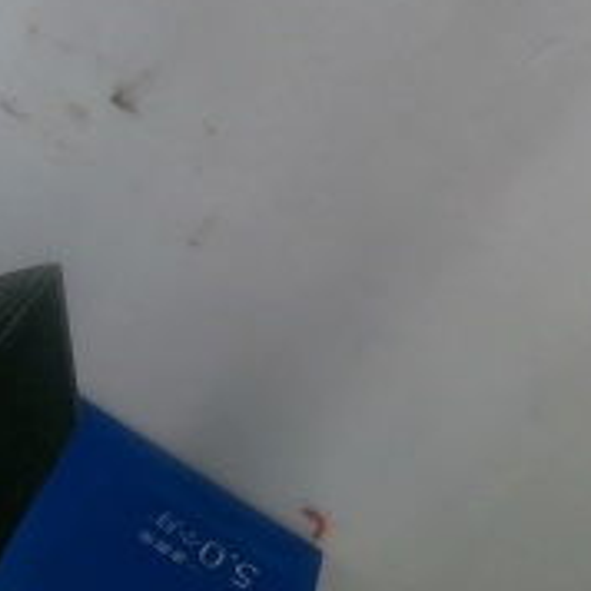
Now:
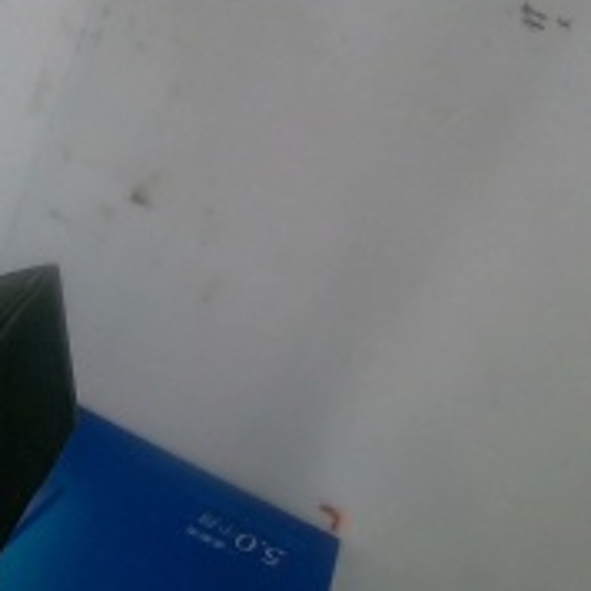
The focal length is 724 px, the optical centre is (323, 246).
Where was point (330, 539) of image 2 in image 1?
[311, 552]
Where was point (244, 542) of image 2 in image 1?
[209, 555]
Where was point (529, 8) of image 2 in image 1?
out of view
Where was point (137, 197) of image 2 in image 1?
[120, 99]
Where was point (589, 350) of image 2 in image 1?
out of view
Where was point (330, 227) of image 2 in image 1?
[368, 171]
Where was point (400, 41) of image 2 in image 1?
out of view
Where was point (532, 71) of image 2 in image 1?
out of view
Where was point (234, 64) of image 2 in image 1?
out of view
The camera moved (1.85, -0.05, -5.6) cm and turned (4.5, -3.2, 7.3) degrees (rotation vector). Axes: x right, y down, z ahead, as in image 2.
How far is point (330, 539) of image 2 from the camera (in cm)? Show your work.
In image 1: (311, 552)
Lens distortion: small
Without the rotation = (311, 552) rotated by (-4.5, 3.2, -7.3) degrees = (396, 618)
Shift in y = 618 - 539 = 79 px
Pixels from centre = 618 - 246 = 372 px
Depth = (focal length * move down - pixels from centre * move ahead) / shift = (724 * (-0.05) - 372 * (-5.6)) / 79 = (-36.2 - (-2083.2)) / 79 = 2047 / 79 = 25.9 cm
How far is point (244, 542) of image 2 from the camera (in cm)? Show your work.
In image 1: (209, 555)
Lens distortion: small
Without the rotation = (209, 555) rotated by (-4.5, 3.2, -7.3) degrees = (292, 633)
Shift in y = 633 - 542 = 91 px
Pixels from centre = 633 - 246 = 387 px
Depth = (focal length * move down - pixels from centre * move ahead) / shift = (724 * (-0.05) - 387 * (-5.6)) / 91 = (-36.2 - (-2167.2)) / 91 = 2131 / 91 = 23.4 cm
